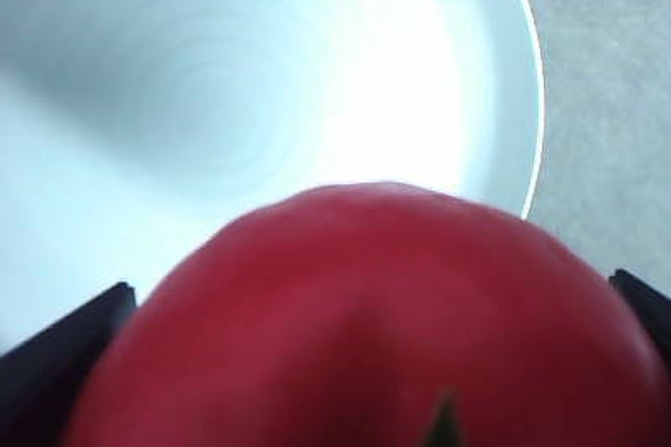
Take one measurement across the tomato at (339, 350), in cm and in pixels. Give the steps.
Actual size ≈ 6.4 cm
Edge pixels: (106, 350), (655, 350)
Size in pixels = 655 - 106 = 549 px
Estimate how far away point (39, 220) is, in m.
0.21
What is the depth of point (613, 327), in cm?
8.7
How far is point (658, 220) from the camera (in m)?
0.26
